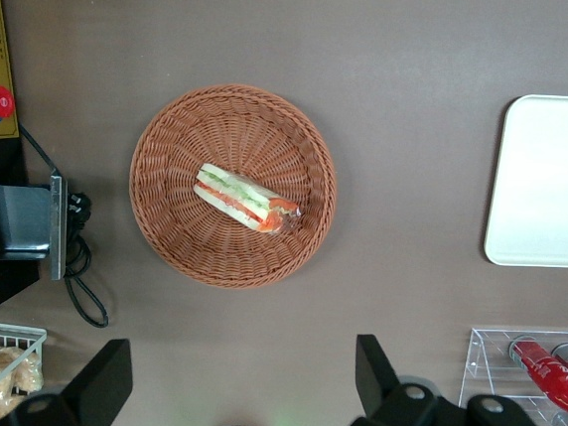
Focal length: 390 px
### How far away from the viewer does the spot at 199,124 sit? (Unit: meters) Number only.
0.565

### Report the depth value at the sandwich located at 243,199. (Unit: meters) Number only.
0.496

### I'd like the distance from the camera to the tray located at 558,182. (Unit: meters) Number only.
0.577

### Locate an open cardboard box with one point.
open cardboard box not visible

